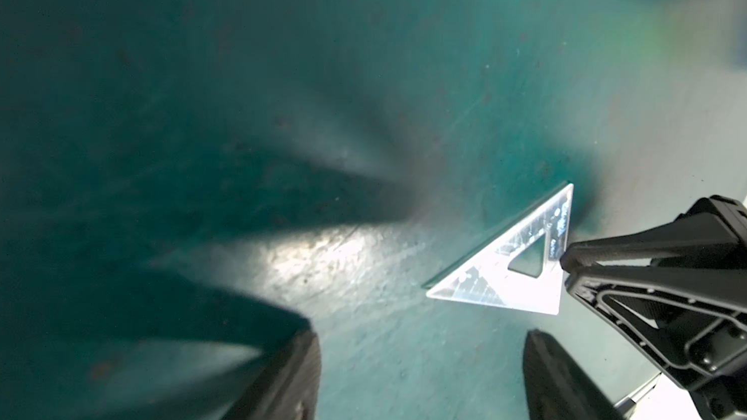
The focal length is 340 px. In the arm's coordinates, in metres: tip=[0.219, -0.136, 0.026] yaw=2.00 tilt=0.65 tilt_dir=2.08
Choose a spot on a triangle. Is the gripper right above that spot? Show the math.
Triangle: pixel (474, 292)
Where the gripper would land: (387, 307)
Gap right in the picture ≈ 0.040 m
Gap up in the picture ≈ -0.017 m, ignoring height (the point only appears above the landing spot because of the viewpoint)
Picture right, in the arm's axes = (cos(yaw), sin(yaw)) = (cos(2.00), sin(2.00)) = (-0.416, 0.909)
Picture up, in the arm's axes = (-sin(yaw), cos(yaw)) = (-0.909, -0.416)
Move = gap right · picture right + gap up · picture up = 0.040 · (-0.416, 0.909) + (-0.017) · (-0.909, -0.416) = (-0.001, 0.043) m
Goal = tip + move = (0.219, -0.136) + (-0.001, 0.043) = (0.218, -0.093) m
Length of the move = √((-0.001)² + 0.043²) = 0.043 m
Lined up (within 0.02 m)? 0.043 ≥ 0.02, so no
